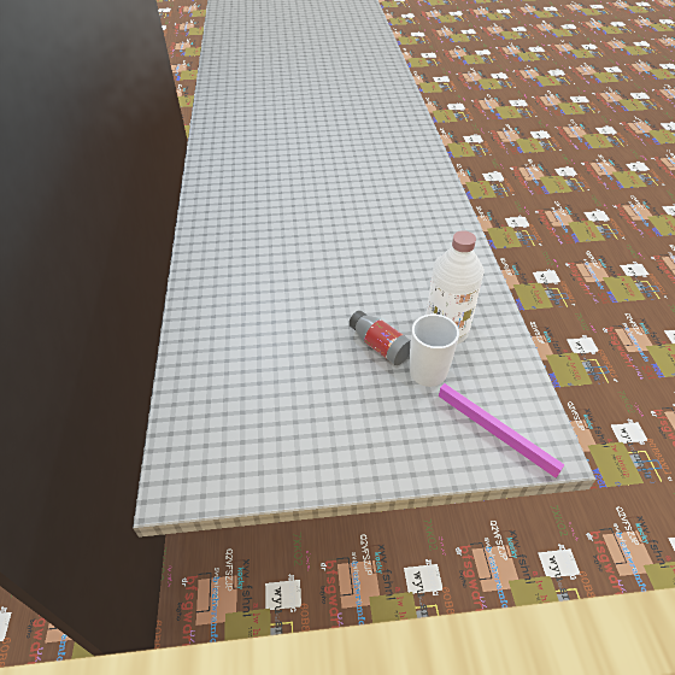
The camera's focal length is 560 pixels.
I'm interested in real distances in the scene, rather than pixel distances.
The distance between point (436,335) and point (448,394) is 8.7 cm.
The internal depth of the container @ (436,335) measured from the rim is 8.3 cm.
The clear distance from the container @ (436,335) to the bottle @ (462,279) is 2.8 cm.
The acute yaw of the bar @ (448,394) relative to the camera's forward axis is 45 degrees.
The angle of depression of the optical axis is 48 degrees.
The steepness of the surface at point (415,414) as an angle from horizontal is 0 degrees.
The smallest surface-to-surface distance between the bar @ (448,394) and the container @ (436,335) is 1.1 cm.
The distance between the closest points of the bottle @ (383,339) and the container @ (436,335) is 0.7 cm.
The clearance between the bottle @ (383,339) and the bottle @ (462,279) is 4.4 cm.
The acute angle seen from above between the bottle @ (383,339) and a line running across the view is 46 degrees.
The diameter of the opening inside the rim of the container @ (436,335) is 5.7 cm.
